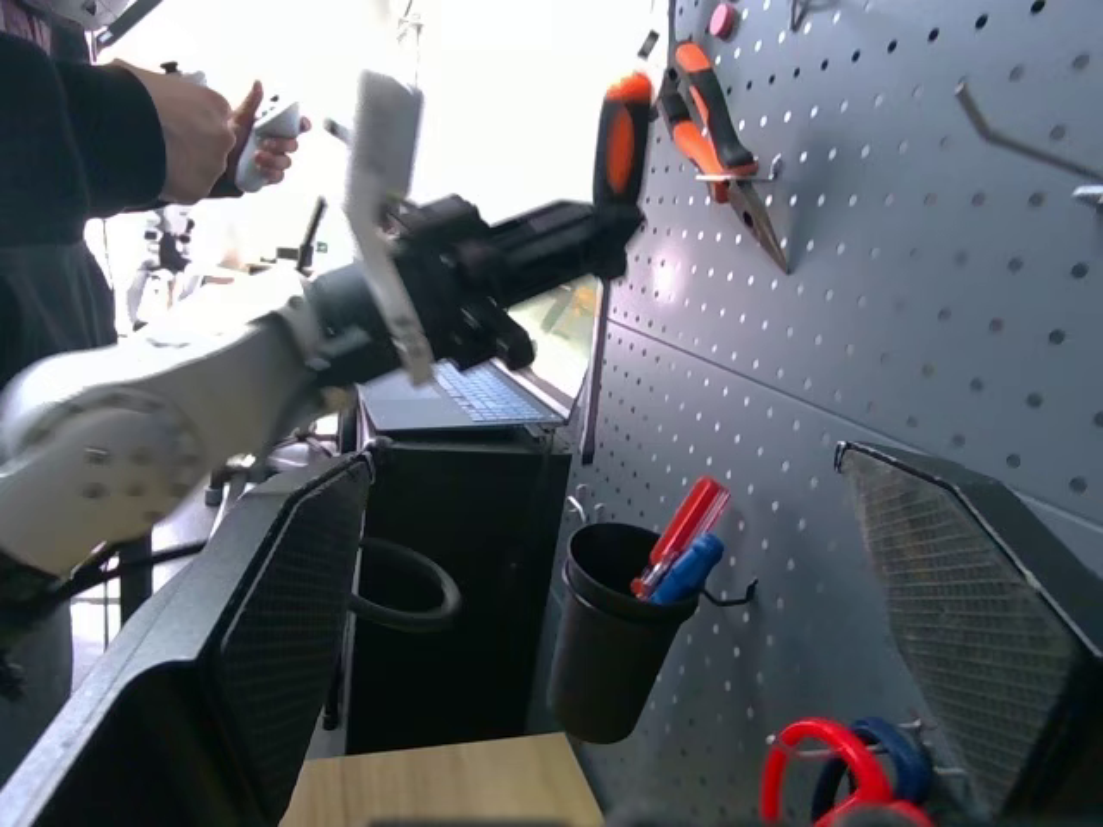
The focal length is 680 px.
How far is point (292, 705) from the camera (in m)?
0.075
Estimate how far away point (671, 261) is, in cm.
49.8
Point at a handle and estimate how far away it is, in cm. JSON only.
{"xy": [623, 128], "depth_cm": 26.4}
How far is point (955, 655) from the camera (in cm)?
7.7
